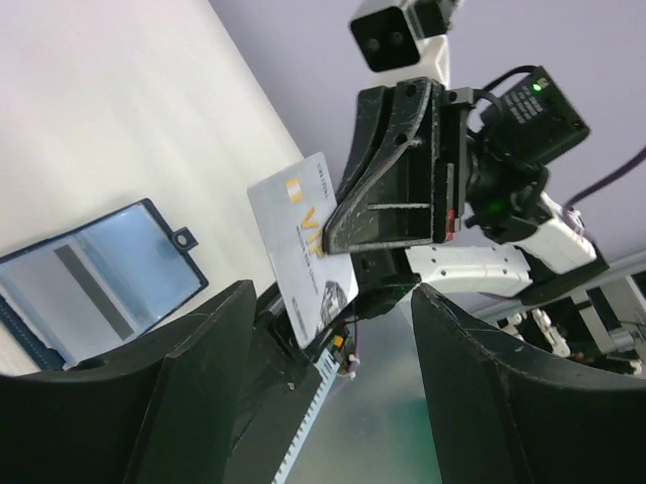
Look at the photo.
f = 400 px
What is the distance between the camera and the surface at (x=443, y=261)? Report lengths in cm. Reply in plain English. Seen from the camera, the surface at (x=443, y=261) lies at a depth of 48.7 cm.
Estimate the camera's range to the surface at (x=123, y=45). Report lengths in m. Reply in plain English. The depth of the surface at (x=123, y=45) is 0.465 m.
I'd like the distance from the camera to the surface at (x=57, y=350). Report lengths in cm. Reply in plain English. The camera is separated from the surface at (x=57, y=350) by 26.7 cm.
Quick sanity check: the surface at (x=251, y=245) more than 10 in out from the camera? Yes
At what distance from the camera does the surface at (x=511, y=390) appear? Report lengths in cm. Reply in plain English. The range from the camera to the surface at (x=511, y=390) is 6.6 cm.
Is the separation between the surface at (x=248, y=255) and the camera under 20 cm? No
